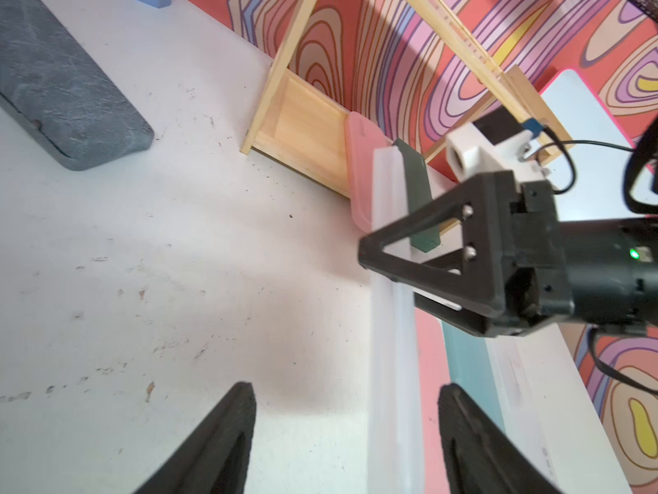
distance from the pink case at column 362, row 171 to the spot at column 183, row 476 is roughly 14 in
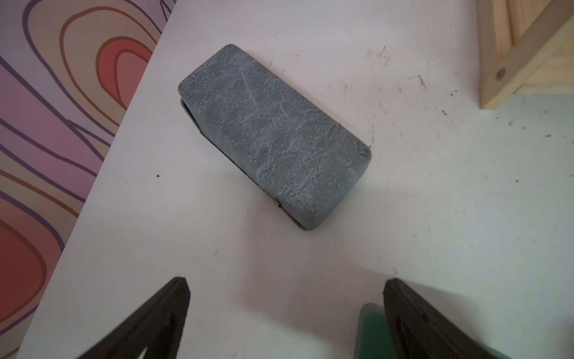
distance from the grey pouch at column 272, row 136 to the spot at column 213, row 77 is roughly 3 in
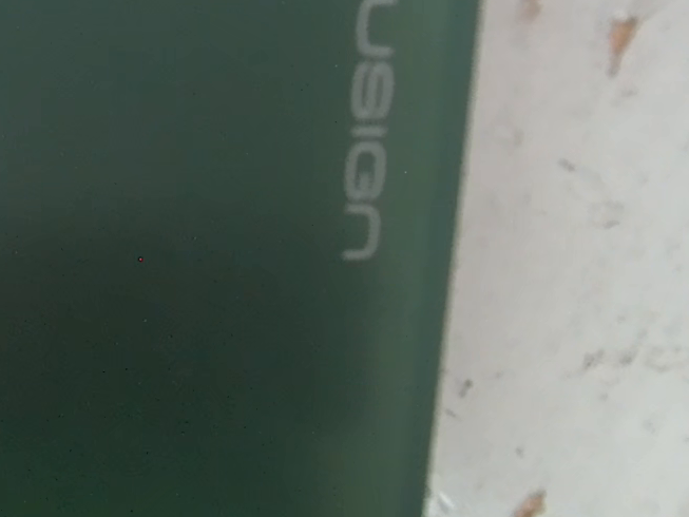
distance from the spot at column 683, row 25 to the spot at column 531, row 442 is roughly 2 in
